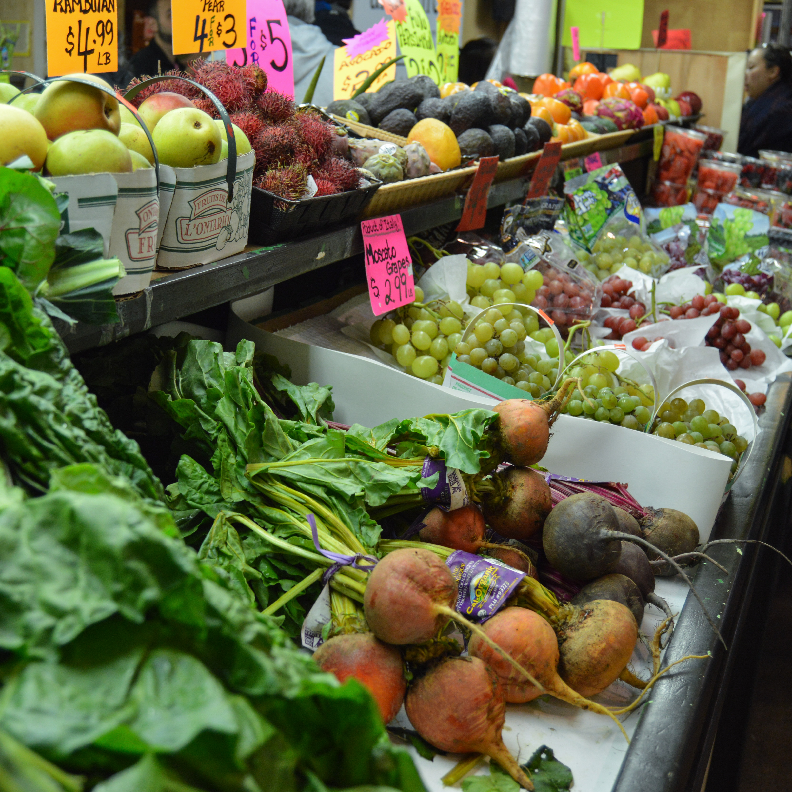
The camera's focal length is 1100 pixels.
The actual length of the paper fruit basket located at (204, 201) is close to 0.20 m.
The overall length of the handwritten price tag located at (387, 263) works out to 0.14 m.
From the image, the width of the handwritten price tag located at (387, 263) is estimated at 0.07 m.
Of the handwritten price tag located at (387, 263) and the paper fruit basket located at (204, 201), nearest the camera position is the paper fruit basket.
